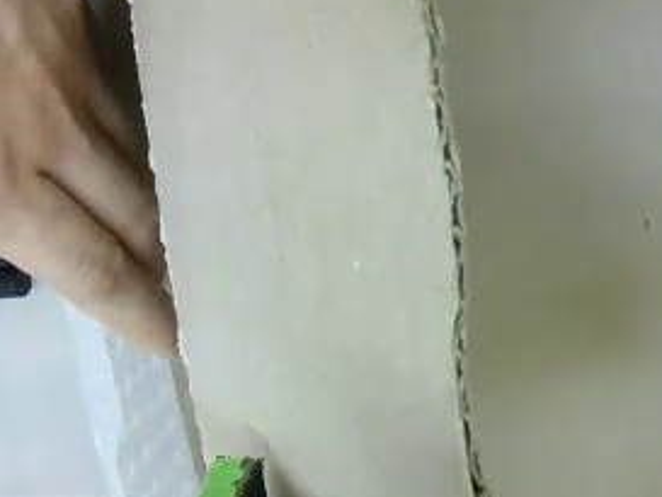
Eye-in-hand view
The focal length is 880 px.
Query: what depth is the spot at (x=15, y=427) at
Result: It's roughly 33.0cm from the lens.
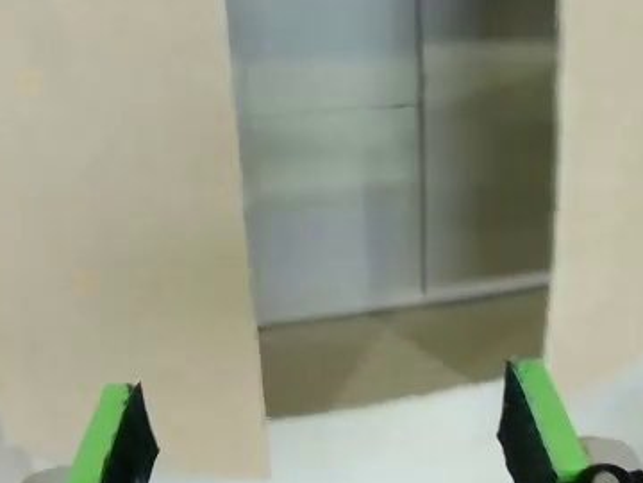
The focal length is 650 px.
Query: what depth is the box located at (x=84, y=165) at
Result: It's roughly 20.4cm from the lens.
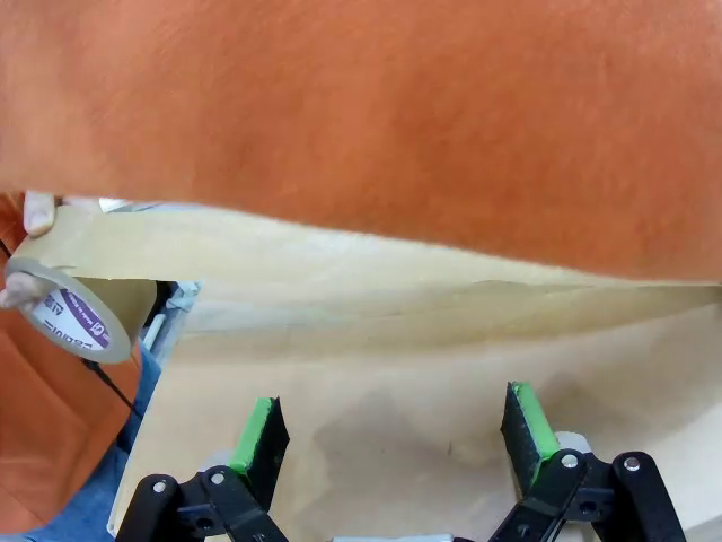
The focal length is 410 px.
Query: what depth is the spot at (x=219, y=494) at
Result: It's roughly 8.6cm from the lens.
